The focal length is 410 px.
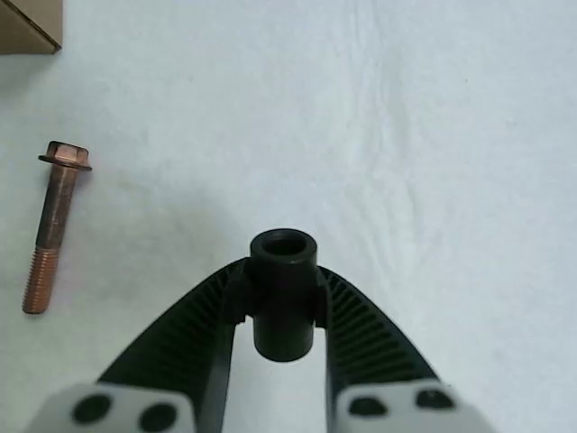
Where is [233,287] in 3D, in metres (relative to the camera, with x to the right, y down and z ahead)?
(-0.018, 0.020, 0.117)

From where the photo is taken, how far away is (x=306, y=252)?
0.12m

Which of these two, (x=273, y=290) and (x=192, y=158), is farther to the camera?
(x=192, y=158)

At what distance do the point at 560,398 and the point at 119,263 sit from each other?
0.665ft

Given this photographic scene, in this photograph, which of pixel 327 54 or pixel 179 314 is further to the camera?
pixel 327 54

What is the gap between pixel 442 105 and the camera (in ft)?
0.60

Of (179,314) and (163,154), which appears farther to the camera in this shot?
(163,154)

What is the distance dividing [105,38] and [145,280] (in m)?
0.11

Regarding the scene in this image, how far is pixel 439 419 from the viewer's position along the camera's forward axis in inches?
2.78

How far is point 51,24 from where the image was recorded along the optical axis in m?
0.18

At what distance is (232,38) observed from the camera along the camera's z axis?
0.19 m

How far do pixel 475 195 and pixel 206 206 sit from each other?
0.394 ft

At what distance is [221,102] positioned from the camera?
185mm

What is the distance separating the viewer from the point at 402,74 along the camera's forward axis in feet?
0.60

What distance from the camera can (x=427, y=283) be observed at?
18.0 cm

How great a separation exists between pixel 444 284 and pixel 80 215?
0.17m

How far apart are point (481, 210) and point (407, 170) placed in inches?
1.46

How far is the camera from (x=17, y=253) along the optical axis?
0.18 m

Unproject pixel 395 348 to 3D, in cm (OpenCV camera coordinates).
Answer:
(2.3, 3.1, 9.5)

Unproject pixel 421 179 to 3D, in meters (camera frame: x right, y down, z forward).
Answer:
(0.056, -0.017, 0.182)

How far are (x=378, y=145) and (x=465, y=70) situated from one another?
5.2cm
